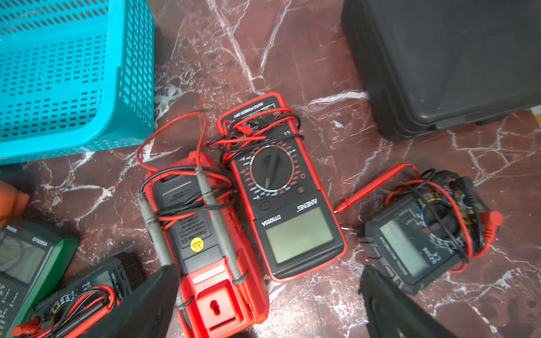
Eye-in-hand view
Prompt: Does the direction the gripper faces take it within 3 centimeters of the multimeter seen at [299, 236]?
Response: no

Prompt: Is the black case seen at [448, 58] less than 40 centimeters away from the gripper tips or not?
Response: yes

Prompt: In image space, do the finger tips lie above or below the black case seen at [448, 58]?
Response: The finger tips appear below the black case seen at [448, 58] in the frame.

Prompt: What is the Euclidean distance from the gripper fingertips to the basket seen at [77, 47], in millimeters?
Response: That's about 427 millimeters.

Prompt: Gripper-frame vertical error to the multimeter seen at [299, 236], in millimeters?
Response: The TCP, moving up or down in the gripper's frame to center on the multimeter seen at [299, 236], needs to go 59 millimeters down.

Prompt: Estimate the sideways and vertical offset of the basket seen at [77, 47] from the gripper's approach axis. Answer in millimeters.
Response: The in-plane displacement from the gripper axis to the basket seen at [77, 47] amounts to 301 millimeters to the left and 112 millimeters up.

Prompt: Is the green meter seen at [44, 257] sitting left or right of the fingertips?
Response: The answer is left.

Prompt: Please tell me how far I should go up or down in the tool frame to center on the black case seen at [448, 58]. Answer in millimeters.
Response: The TCP, moving up or down in the end effector's frame to center on the black case seen at [448, 58], needs to go 93 millimeters up.

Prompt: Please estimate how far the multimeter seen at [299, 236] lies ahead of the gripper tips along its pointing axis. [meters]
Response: It's 0.082 meters.

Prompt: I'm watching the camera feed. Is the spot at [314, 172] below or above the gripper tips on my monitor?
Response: The spot at [314, 172] appears above the gripper tips in the image.

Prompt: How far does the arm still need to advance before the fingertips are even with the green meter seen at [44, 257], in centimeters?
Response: That'd be 8.8 centimeters.

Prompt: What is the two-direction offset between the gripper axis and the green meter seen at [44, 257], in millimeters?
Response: It's 258 millimeters to the left and 98 millimeters down.

